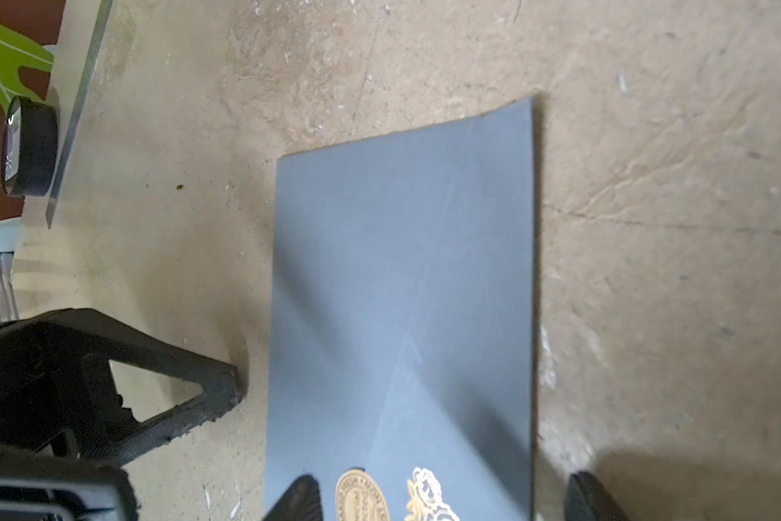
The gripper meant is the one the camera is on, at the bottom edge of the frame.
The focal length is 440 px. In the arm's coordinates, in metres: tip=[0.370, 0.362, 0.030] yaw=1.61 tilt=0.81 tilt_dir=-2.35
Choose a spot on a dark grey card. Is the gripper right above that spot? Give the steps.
Dark grey card: at (402, 293)
Going straight down, the gripper lands at: (489, 469)
Gap right in the picture ≈ -0.029 m
Gap up in the picture ≈ 0.041 m
Picture right, in the arm's axes = (cos(yaw), sin(yaw)) = (cos(1.61), sin(1.61)) = (-0.039, 0.999)
Picture up, in the arm's axes = (-sin(yaw), cos(yaw)) = (-0.999, -0.039)
Move = gap right × picture right + gap up × picture up = -0.029 × (-0.039, 0.999) + 0.041 × (-0.999, -0.039) = (-0.040, -0.031) m
New position = tip + move = (0.370, 0.362) + (-0.040, -0.031) = (0.330, 0.331) m
Distance to move = √((-0.040)² + (-0.031)²) = 0.051 m
Lined up (within 0.02 m)? 0.051 ≥ 0.02, so no
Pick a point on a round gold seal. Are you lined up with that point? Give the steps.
Round gold seal: at (363, 517)
Going straight down, the gripper lands at: (489, 469)
Gap right in the picture ≈ -0.046 m
Gap up in the picture ≈ -0.024 m
Picture right, in the arm's axes = (cos(yaw), sin(yaw)) = (cos(1.61), sin(1.61)) = (-0.039, 0.999)
Picture up, in the arm's axes = (-sin(yaw), cos(yaw)) = (-0.999, -0.039)
Move = gap right × picture right + gap up × picture up = -0.046 × (-0.039, 0.999) + (-0.024) × (-0.999, -0.039) = (0.026, -0.045) m
New position = tip + move = (0.370, 0.362) + (0.026, -0.045) = (0.396, 0.317) m
Distance to move = √(0.026² + (-0.045)²) = 0.052 m
Lined up (within 0.02 m)? 0.052 ≥ 0.02, so no
